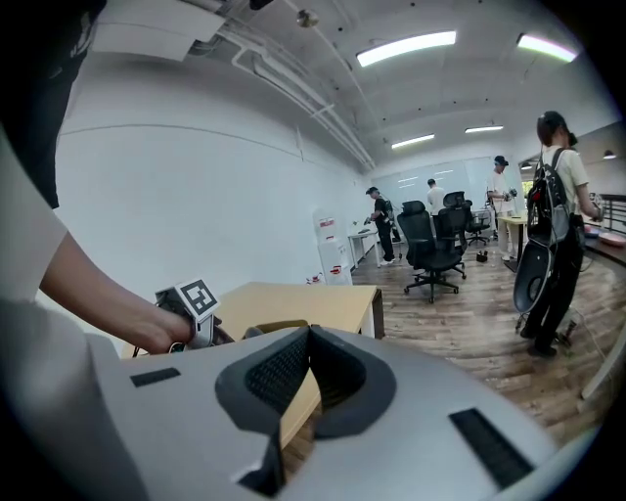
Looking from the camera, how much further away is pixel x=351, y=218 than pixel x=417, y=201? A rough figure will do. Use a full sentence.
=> Compared with pixel x=417, y=201, pixel x=351, y=218 is farther from the lens by 160 cm.
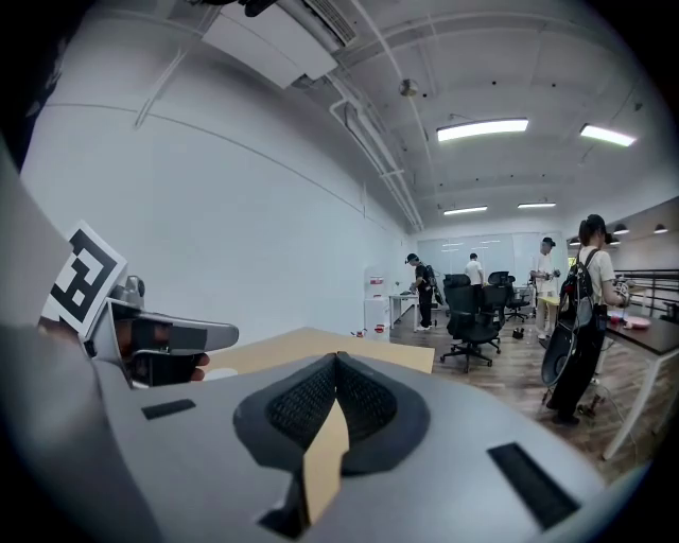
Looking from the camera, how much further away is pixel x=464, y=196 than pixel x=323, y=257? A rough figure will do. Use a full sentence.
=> Compared with pixel x=323, y=257, pixel x=464, y=196 is farther from the lens by 216 cm.
